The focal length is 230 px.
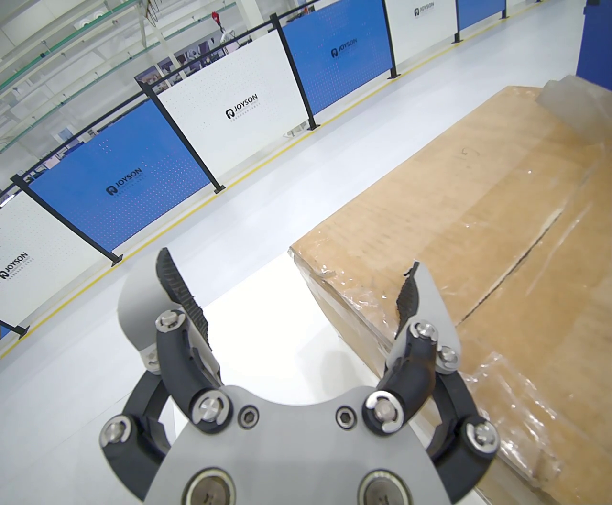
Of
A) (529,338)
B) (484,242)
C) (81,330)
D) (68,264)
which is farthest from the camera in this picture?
(68,264)

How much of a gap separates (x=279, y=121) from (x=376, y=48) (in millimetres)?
1576

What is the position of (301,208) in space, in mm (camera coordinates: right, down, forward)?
(33, -374, 1740)

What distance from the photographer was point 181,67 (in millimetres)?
1973

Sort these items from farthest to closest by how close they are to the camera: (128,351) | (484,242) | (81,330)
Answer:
1. (81,330)
2. (128,351)
3. (484,242)

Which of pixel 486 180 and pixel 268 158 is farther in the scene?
pixel 268 158

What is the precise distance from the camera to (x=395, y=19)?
260.3cm

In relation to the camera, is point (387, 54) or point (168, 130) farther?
point (387, 54)

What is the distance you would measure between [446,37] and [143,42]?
9052mm

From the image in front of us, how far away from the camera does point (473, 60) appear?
2.439 metres

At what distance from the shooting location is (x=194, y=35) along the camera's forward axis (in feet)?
25.159

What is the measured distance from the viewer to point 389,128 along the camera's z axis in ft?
6.741

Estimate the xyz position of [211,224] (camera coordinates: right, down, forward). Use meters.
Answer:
(-0.804, -0.308, 2.125)

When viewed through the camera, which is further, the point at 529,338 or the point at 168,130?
the point at 168,130

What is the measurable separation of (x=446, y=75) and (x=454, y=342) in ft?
11.410

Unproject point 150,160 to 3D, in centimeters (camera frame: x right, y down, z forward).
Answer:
(-145.0, -95.7, 220.1)

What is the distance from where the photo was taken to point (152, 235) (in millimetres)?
2500

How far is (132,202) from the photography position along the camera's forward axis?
90.14 inches

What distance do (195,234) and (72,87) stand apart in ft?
30.841

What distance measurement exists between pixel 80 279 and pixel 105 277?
1.437ft

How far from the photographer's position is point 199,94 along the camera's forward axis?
212.8 cm

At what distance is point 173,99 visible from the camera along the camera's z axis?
81.09 inches

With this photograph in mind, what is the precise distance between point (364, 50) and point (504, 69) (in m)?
1.532
